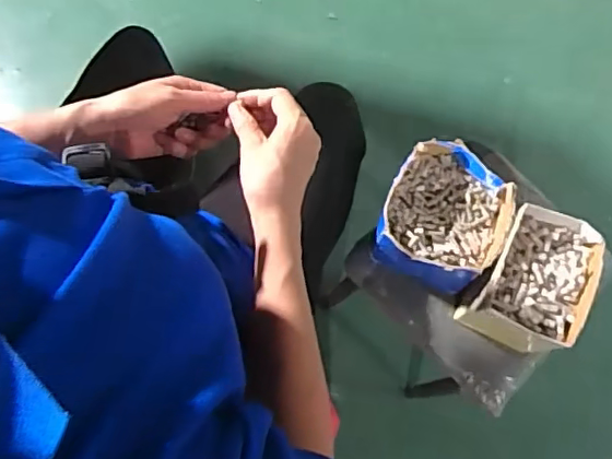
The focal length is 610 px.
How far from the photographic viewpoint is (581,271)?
705mm

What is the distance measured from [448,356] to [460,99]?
27.98 inches

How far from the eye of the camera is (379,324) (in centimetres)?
117.4

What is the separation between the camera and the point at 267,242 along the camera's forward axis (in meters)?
0.483

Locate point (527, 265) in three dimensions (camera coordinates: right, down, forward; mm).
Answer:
(254, 41, 702)

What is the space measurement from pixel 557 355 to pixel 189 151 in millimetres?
983

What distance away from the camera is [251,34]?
1381 mm

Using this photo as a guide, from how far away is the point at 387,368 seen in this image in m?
1.198

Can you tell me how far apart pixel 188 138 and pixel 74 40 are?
967 mm

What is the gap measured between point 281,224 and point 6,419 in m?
0.306

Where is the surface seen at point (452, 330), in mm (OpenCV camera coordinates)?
(190, 131, 789)

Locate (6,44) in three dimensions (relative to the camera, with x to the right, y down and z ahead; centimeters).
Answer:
(-64.9, -40.1, 132.2)

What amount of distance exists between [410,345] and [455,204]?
1.552 feet

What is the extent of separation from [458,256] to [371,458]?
0.712 metres

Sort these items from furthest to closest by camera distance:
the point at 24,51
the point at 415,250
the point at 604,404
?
the point at 24,51 → the point at 604,404 → the point at 415,250

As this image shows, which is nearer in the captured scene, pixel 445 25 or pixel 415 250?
pixel 415 250

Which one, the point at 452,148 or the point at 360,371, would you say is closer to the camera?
the point at 452,148

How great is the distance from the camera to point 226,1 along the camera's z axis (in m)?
1.402

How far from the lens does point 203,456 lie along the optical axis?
0.243 meters

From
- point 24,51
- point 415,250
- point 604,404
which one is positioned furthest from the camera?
point 24,51

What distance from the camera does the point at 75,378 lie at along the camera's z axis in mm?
228

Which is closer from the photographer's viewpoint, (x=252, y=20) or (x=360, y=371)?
(x=360, y=371)

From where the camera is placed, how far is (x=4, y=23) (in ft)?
4.380
